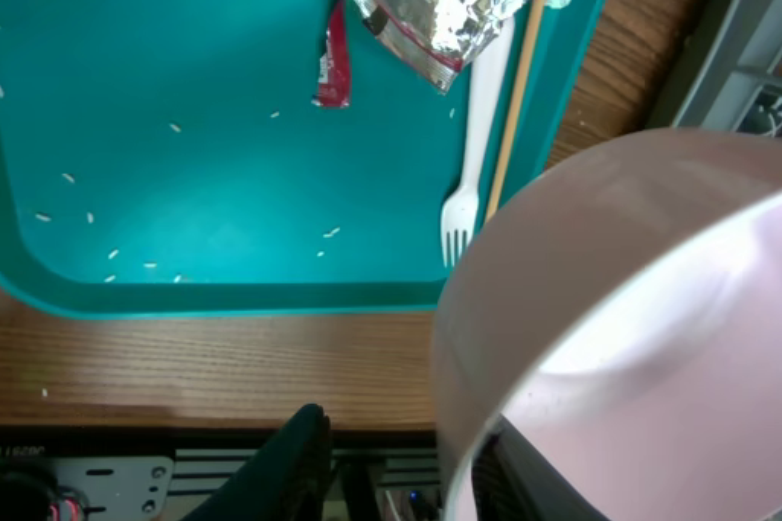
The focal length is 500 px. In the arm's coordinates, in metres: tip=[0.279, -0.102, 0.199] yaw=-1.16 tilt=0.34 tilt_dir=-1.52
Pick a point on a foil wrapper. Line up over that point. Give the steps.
Foil wrapper: at (433, 17)
Going straight down, the gripper lands at: (278, 114)
Error right in the picture ≈ 0.074 m
Error up in the picture ≈ 0.047 m
Picture right, in the arm's axes = (cos(yaw), sin(yaw)) = (cos(-1.16), sin(-1.16)) = (0.399, -0.917)
Picture up, in the arm's axes = (-sin(yaw), cos(yaw)) = (0.917, 0.399)
Move = error right * picture right + error up * picture up = 0.074 * (0.399, -0.917) + 0.047 * (0.917, 0.399) = (0.073, -0.049) m
New position = tip + move = (0.279, -0.102) + (0.073, -0.049) = (0.352, -0.151) m
Distance to move = sqrt(0.073^2 + (-0.049)^2) = 0.088 m
Lined up before the move (within 0.02 m)? 0.088 >= 0.02, so no
